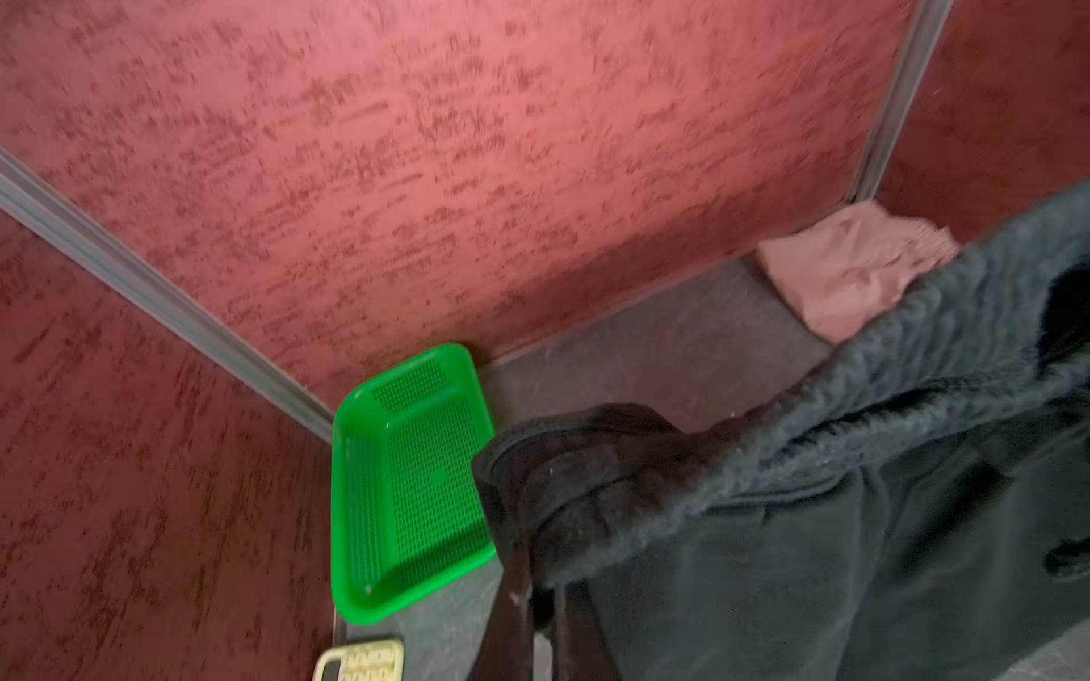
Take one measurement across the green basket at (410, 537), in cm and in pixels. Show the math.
Real span: about 37.1 cm
Edge pixels: (412, 359), (413, 602)
Span in the image = sqrt((413 - 412)^2 + (602 - 359)^2) = 243 px
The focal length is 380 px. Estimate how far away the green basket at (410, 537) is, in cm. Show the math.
Depth = focal length * real span / span in the image = 380 * 37.1 / 243 = 58.0 cm
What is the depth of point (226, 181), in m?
0.471
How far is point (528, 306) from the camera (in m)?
0.758
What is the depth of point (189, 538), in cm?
45.7
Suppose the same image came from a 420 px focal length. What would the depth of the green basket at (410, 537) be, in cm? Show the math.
Depth = focal length * real span / span in the image = 420 * 37.1 / 243 = 64.1 cm
